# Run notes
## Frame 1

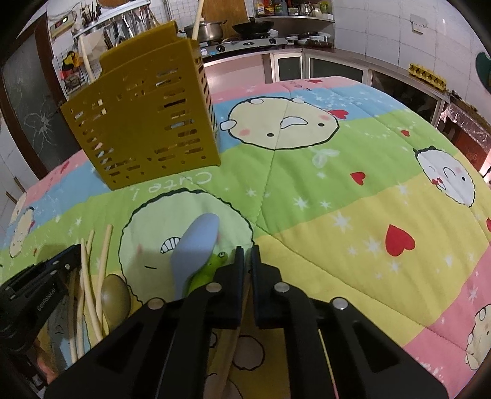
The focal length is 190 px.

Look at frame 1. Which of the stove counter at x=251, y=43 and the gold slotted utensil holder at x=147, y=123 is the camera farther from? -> the stove counter
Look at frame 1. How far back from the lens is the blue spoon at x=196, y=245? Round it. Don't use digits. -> five inches
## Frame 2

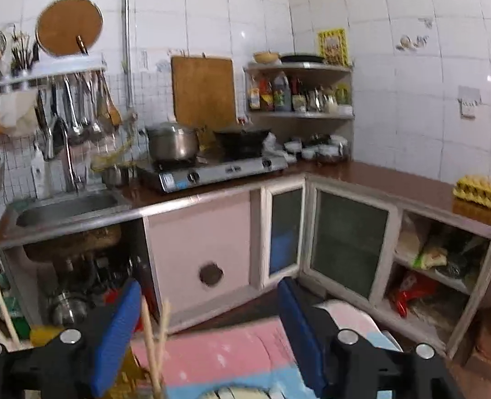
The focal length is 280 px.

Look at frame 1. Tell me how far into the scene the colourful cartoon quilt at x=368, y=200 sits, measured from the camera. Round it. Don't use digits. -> five inches
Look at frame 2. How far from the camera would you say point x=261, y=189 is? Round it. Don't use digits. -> fifty-three inches
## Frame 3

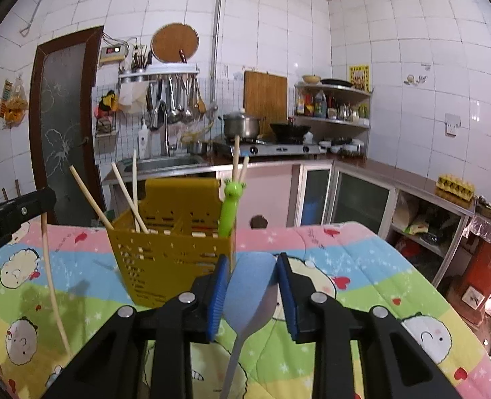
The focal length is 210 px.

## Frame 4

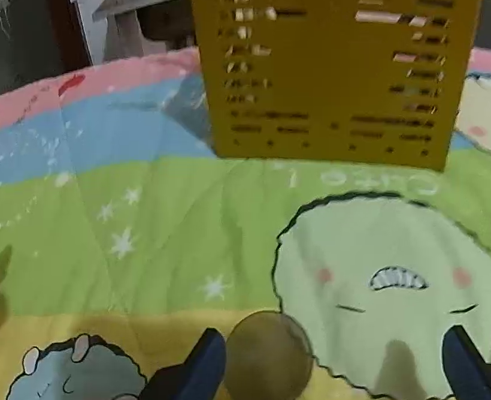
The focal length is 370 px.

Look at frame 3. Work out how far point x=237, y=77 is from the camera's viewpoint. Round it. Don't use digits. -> fifty-nine inches
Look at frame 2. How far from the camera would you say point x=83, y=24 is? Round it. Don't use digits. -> forty-three inches
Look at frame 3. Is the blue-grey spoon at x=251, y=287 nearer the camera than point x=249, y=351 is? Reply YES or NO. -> YES
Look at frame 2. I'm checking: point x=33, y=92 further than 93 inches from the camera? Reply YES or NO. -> NO
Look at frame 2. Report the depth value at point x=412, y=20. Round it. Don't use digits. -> forty-nine inches
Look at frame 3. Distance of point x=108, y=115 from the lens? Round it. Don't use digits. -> forty-three inches
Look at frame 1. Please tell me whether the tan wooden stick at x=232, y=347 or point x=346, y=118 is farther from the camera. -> point x=346, y=118
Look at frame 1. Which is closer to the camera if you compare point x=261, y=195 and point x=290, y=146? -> point x=261, y=195
